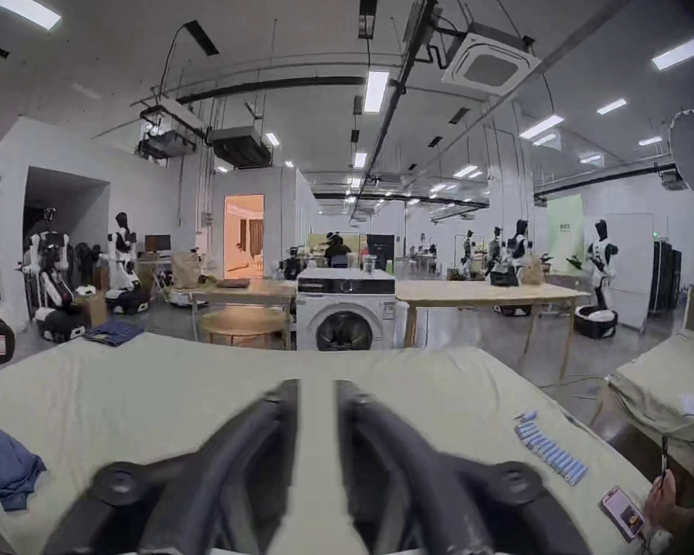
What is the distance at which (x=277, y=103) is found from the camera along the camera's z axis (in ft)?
19.287

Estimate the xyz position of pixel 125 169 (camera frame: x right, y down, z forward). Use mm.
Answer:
(-4434, -2224, 3484)

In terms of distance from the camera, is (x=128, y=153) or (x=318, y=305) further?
(x=128, y=153)

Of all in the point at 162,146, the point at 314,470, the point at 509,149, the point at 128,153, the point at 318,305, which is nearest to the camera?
the point at 314,470

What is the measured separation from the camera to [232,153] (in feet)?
16.127

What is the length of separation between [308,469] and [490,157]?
7486mm

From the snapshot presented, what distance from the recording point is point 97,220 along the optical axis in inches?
125.60

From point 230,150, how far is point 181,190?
1692mm

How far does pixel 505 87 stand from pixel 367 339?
3.675m

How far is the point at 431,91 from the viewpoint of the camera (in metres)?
5.284

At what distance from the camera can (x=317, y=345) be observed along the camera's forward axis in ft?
4.975

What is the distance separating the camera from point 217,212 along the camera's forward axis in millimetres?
5944

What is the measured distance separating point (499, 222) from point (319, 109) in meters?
5.881

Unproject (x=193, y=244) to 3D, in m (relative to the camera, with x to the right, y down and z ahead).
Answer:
(-3.712, -0.807, 5.374)

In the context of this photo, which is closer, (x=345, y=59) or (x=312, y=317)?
(x=312, y=317)

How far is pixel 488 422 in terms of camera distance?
565mm

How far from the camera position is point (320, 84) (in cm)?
328.8

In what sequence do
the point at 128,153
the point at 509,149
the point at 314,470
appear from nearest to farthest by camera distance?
the point at 314,470 < the point at 128,153 < the point at 509,149

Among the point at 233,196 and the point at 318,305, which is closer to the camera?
the point at 318,305

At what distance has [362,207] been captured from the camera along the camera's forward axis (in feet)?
26.916

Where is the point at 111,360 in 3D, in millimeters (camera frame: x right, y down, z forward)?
(-902, 338, 662)

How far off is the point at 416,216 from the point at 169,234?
7174 millimetres

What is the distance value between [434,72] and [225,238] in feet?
22.037
